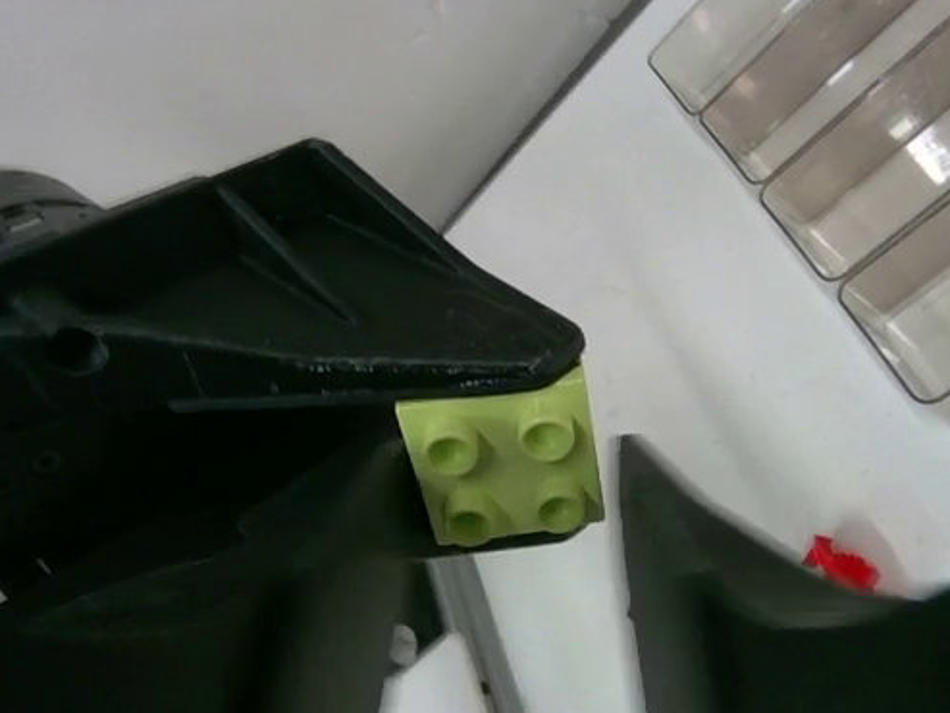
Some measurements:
### I'm about to grab the pale yellow-green lego at <503, 455>. How wide is it? (in m)
Something like 0.031m.

